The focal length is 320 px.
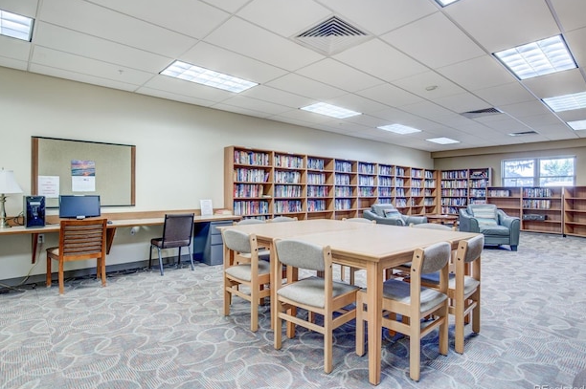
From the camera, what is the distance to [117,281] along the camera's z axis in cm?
409

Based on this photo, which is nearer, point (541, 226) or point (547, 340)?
point (547, 340)

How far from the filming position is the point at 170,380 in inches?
76.8

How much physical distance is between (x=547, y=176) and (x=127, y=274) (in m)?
10.9

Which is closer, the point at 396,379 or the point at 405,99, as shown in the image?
the point at 396,379

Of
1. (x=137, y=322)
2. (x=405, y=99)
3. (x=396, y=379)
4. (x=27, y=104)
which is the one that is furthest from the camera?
(x=405, y=99)

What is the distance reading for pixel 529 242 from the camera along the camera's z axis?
745 centimetres

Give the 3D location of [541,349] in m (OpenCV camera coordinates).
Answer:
(1.84, 1.15, 2.37)

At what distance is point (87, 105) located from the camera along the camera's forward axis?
14.1ft

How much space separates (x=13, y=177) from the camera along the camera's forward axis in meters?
3.66

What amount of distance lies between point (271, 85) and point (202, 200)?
7.41 ft

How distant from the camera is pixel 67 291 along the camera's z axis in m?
3.64

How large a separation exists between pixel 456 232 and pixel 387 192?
20.7ft

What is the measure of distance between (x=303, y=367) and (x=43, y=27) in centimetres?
358

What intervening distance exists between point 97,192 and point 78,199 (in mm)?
321

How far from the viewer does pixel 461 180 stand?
10610 millimetres

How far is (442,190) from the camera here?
436 inches

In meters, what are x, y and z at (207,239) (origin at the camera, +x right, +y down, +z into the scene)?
(-1.38, 0.72, 5.07)

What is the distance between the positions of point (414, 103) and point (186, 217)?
13.1 ft

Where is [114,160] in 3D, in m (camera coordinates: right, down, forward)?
(-2.57, -0.50, 4.53)

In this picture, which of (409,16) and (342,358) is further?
(409,16)

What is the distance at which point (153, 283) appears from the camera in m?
4.03

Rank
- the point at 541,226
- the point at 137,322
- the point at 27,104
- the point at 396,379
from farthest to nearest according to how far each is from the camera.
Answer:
the point at 541,226
the point at 27,104
the point at 137,322
the point at 396,379
